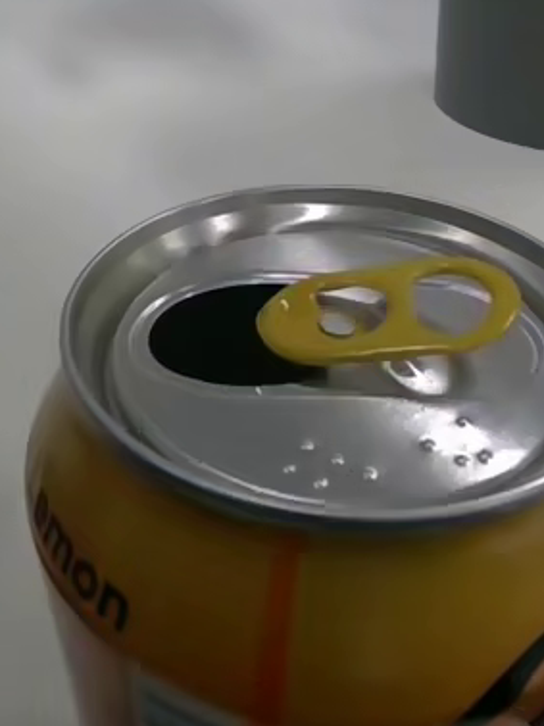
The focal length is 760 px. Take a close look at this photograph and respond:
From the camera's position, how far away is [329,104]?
0.487 m

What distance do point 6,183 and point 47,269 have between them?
92mm

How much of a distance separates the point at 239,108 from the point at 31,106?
13.2 centimetres

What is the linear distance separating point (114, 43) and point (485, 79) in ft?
0.994

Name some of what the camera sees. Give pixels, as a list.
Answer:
- can [339,538]

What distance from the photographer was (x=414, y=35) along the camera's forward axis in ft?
2.027

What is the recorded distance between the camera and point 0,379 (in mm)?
249

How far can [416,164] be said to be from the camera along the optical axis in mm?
413

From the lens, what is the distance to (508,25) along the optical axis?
402mm

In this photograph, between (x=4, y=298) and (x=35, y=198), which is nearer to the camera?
(x=4, y=298)

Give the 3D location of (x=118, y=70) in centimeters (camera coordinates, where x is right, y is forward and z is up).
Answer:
(-11.1, 52.6, 21.1)

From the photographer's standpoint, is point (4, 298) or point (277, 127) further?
point (277, 127)

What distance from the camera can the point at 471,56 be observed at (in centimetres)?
43.1

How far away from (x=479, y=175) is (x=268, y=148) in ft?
0.382

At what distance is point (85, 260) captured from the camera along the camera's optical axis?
0.313 meters

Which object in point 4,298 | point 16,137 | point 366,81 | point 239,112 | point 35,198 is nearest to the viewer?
point 4,298

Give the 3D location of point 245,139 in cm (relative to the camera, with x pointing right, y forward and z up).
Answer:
(-1.6, 43.4, 13.1)

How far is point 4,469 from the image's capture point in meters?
0.218
